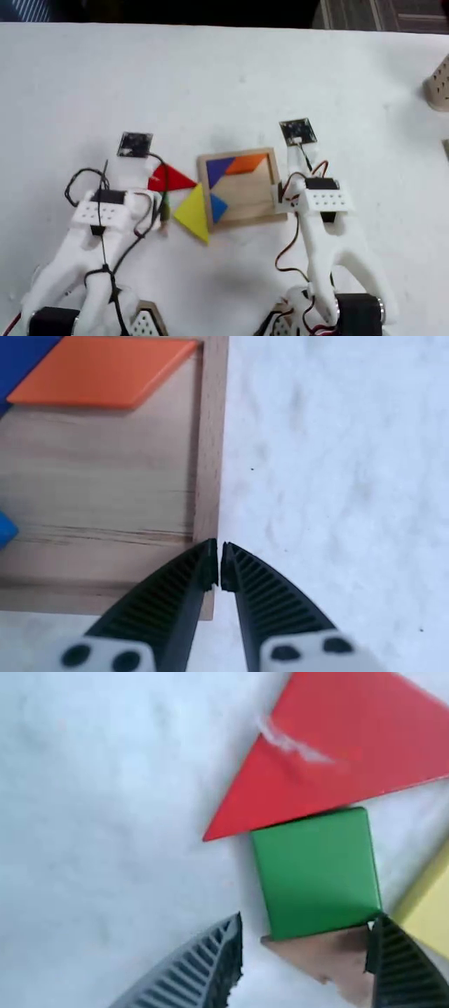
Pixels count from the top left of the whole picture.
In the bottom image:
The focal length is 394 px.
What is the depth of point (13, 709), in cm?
11.7
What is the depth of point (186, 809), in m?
0.122
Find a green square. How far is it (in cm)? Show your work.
Position in the image: (317, 872)
Opposite edges: (261, 885), (375, 862)
Span in pixels = √((375 - 261)² + (885 - 862)²) = 116 px
True span ≈ 3.4 cm
Distance from the camera = focal length × true span / span in pixels = 394 × 3.4 / 116 = 11.5 cm
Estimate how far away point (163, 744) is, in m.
0.118
